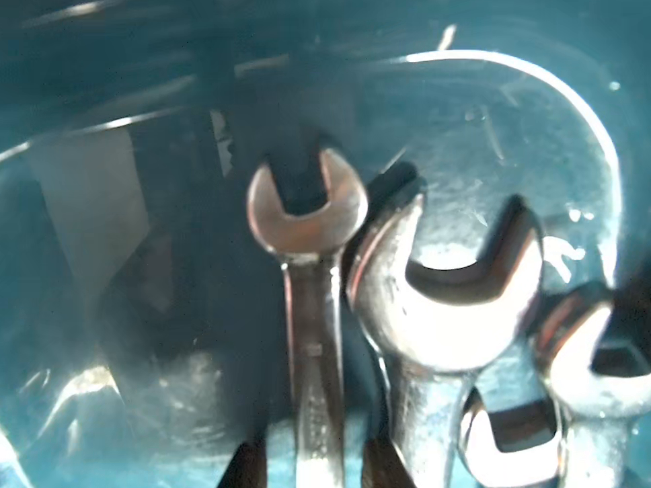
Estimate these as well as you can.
For alignment with the steel wrench near <510, 473>, the direction of travel is right.
Measured left/right from the fingertips, the slim silver open-end wrench near <304, 241> sits 2 millimeters left.
